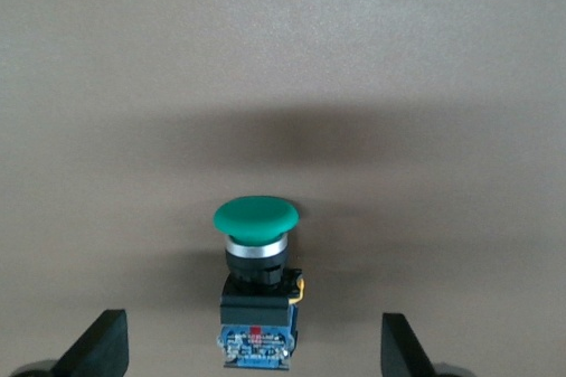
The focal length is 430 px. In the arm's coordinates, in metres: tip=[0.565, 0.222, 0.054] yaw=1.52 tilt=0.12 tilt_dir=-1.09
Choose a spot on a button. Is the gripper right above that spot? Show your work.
Button: at (256, 282)
Going straight down, the gripper lands at: (269, 286)
Gap right in the picture ≈ -0.006 m
Gap up in the picture ≈ 0.002 m
Picture right, in the arm's axes = (cos(yaw), sin(yaw)) = (cos(1.52), sin(1.52)) = (0.051, 0.999)
Picture up, in the arm's axes = (-sin(yaw), cos(yaw)) = (-0.999, 0.051)
Move = gap right × picture right + gap up × picture up = -0.006 × (0.051, 0.999) + 0.002 × (-0.999, 0.051) = (-0.002, -0.006) m
Goal = tip + move = (0.565, 0.222) + (-0.002, -0.006) = (0.563, 0.216) m
Distance to move = √((-0.002)² + (-0.006)²) = 0.006 m
Lined up (within 0.02 m)? 0.006 < 0.02, so yes
